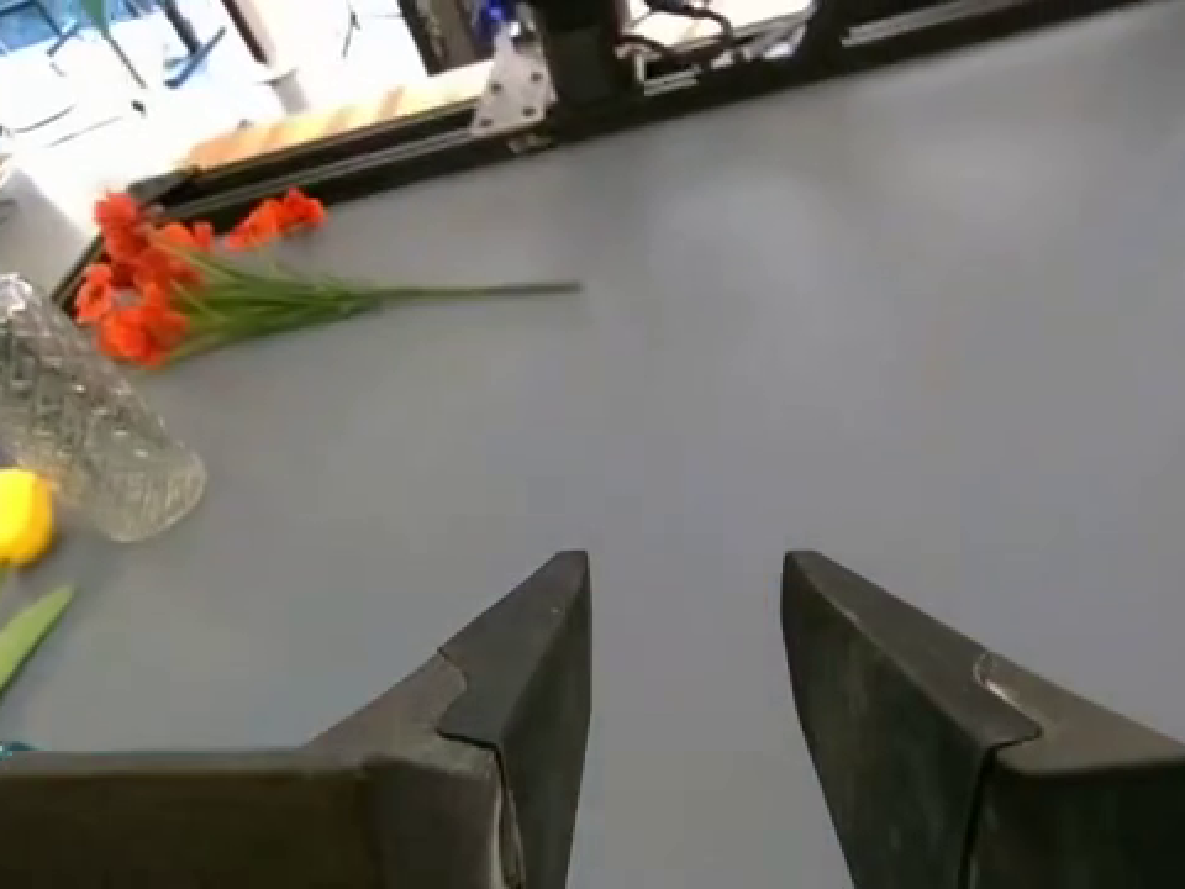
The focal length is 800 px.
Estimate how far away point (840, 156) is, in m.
0.43
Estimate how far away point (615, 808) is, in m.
0.23
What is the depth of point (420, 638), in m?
0.29
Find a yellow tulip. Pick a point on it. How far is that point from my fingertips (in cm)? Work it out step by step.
Where the fingertips would meet: at (687, 591), depth ≈ 11.0 cm
Yellow tulip: at (8, 514), depth ≈ 36.0 cm
Ahead = object depth − fingertip depth = 36.0 − 11.0 = 25.0 cm
Right of the fingertips ≈ -28.5 cm
Down from the fingertips ≈ 1.0 cm
Distance = √(ahead² + right² + down²) = √(25.0² + (-28.5)² + 1.0²) = 37.9 cm
